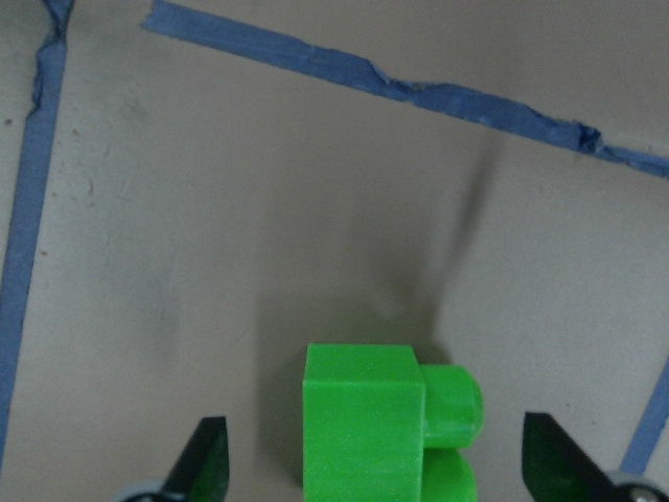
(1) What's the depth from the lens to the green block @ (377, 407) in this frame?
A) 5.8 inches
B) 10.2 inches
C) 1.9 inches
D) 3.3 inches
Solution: A
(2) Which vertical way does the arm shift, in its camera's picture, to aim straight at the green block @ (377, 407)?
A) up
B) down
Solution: A
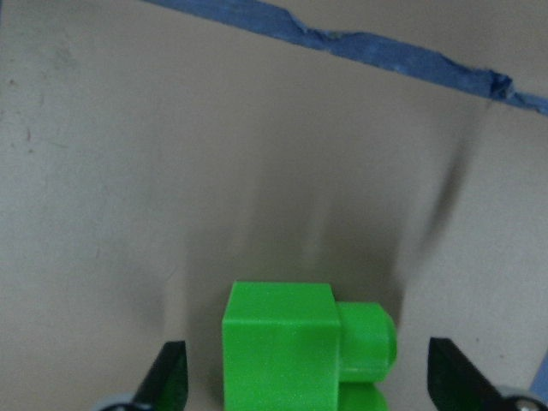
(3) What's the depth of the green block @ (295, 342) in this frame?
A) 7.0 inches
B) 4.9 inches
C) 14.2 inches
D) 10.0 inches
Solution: B
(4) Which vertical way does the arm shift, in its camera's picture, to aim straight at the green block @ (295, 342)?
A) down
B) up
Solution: B
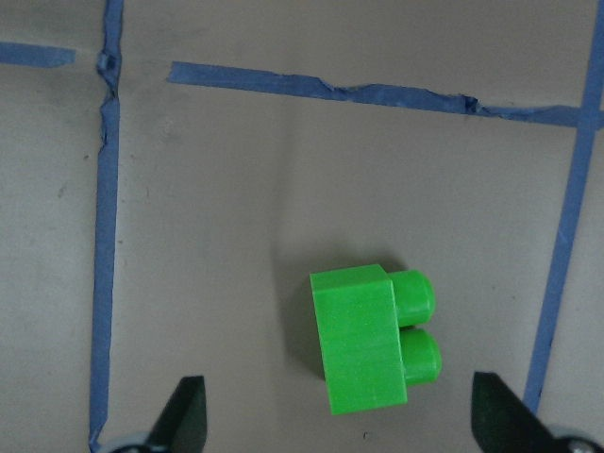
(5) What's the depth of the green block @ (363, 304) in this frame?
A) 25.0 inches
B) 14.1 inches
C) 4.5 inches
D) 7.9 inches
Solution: D
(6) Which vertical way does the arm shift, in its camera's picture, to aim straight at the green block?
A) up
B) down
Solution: A
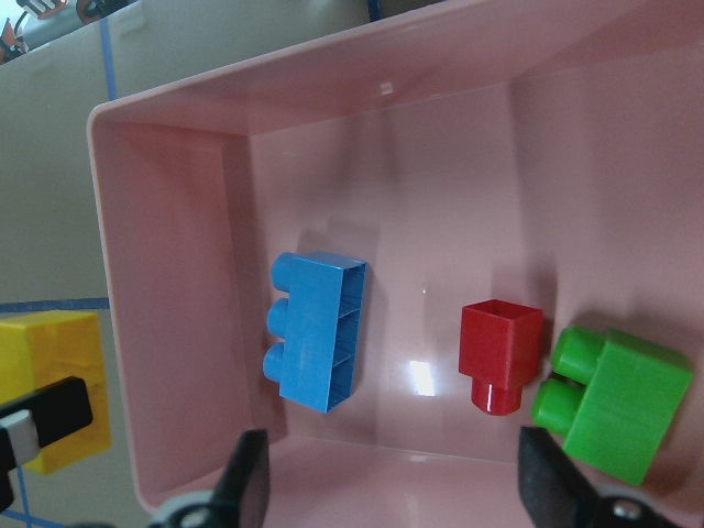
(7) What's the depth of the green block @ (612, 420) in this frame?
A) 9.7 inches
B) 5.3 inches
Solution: A
